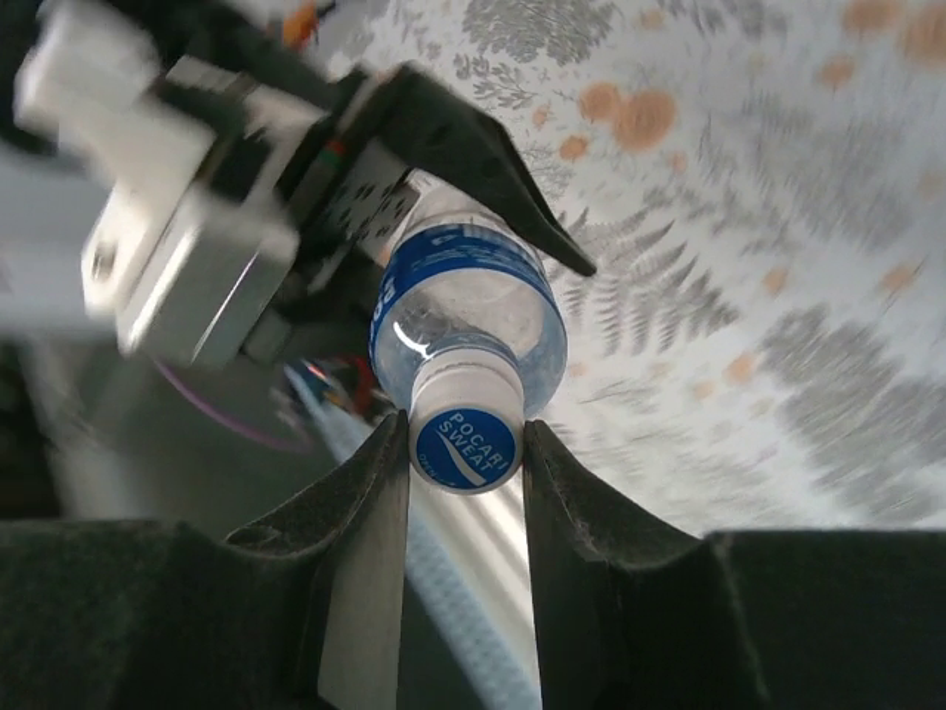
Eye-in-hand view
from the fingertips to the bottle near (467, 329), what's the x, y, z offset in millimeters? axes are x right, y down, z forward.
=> -1, -27, 33
